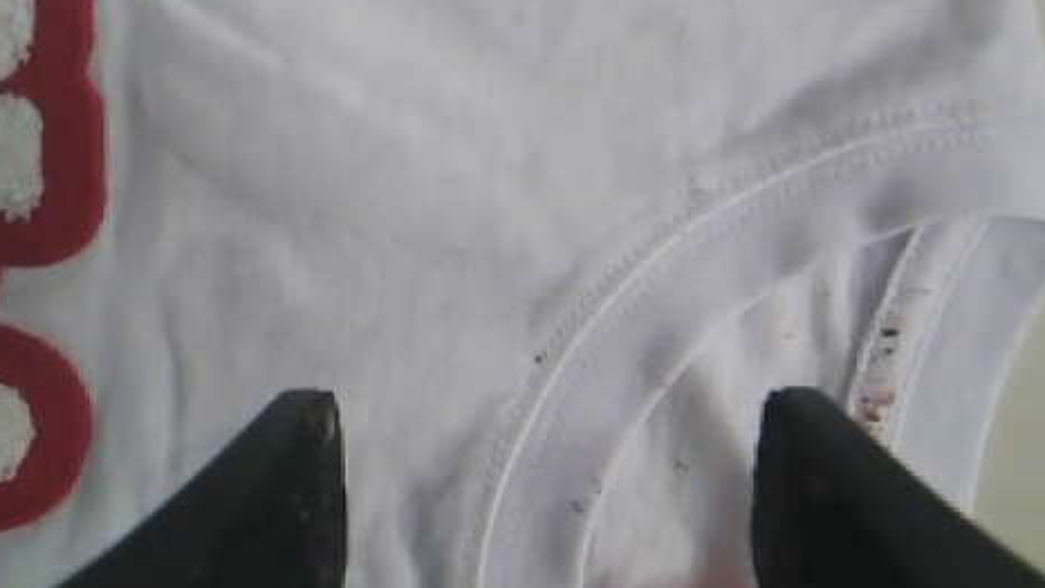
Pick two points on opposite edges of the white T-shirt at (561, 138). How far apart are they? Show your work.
Physical size ~ 16.6 cm
Endpoints: (103, 220), (1042, 53)
Apparent size = sqrt((1042 - 103)**2 + (220 - 53)**2) = 954 px
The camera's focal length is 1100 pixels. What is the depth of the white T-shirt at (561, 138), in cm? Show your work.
Depth = focal length * physical size / apparent size = 1100 * 16.6 / 954 = 19.1 cm
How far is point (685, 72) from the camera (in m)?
0.193
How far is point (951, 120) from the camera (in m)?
0.187
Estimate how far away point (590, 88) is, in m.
0.194
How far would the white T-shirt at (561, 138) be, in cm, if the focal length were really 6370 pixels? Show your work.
Depth = focal length * physical size / apparent size = 6370 * 16.6 / 954 = 110.8 cm
